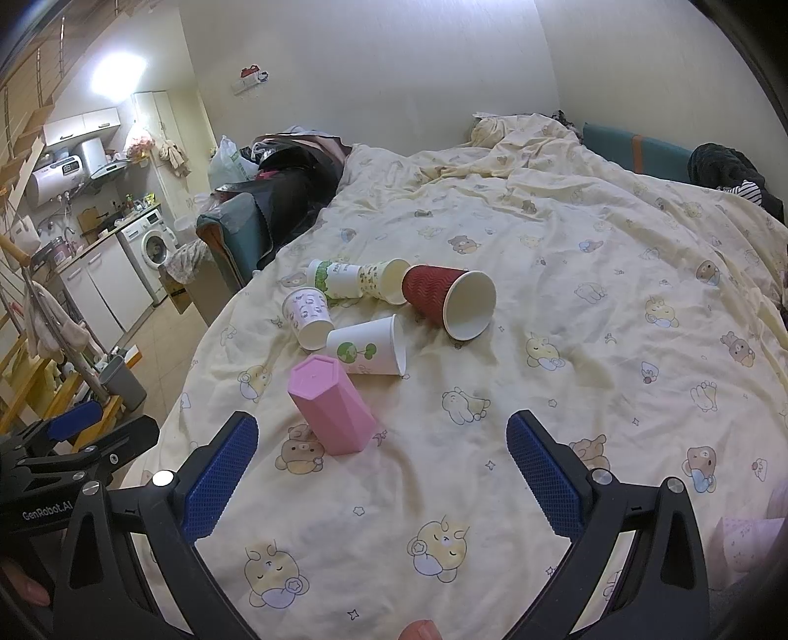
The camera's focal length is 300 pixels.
<question>Jaw opening for the pink cup at pixel x=321, y=390? (in millimetres) Roughly is fine. Reply in plain English.</question>
<answer>The width across the pink cup at pixel x=321, y=390 works out to 54mm.</answer>
<question>farther from camera: the patterned white cup at pixel x=305, y=307 or the pink cup at pixel x=321, y=390? Reply in plain English.</question>
<answer>For the patterned white cup at pixel x=305, y=307 versus the pink cup at pixel x=321, y=390, the deeper object is the patterned white cup.</answer>
